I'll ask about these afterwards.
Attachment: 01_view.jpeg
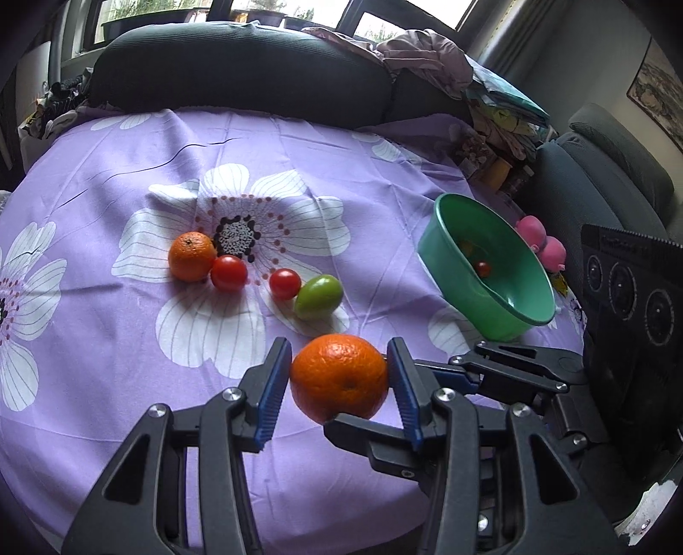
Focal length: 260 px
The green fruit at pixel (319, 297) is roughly 4.3 cm across.
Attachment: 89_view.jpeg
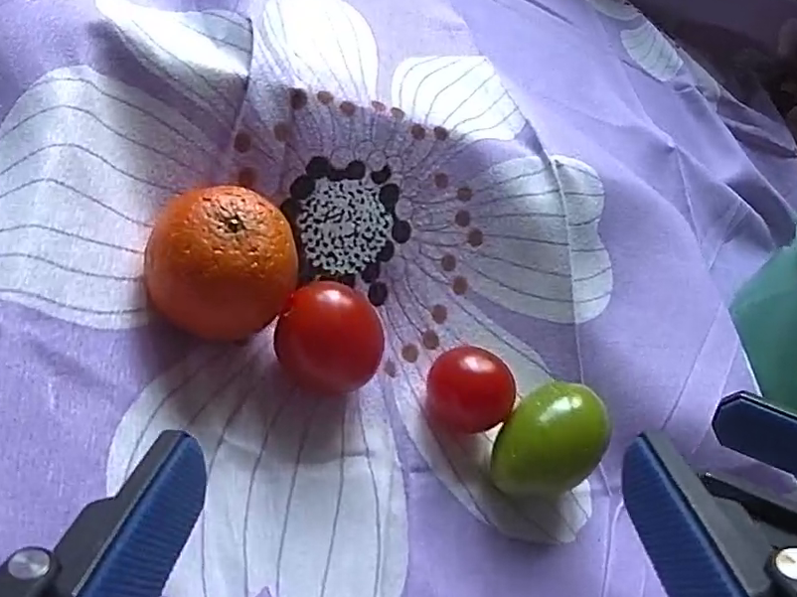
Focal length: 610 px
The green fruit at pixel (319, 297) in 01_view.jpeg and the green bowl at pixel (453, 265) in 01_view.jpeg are 12.6 cm apart.
